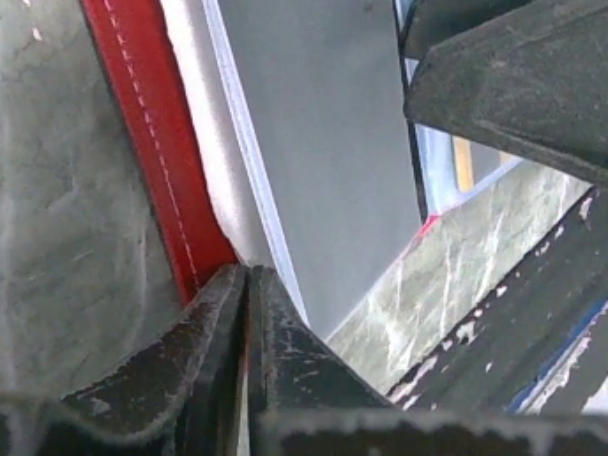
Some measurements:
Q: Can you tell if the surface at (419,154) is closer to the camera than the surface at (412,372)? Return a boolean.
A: true
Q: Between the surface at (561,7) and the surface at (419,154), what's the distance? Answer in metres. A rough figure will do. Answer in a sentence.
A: They're about 0.07 metres apart.
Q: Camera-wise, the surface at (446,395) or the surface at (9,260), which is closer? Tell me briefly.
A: Should be the surface at (9,260).
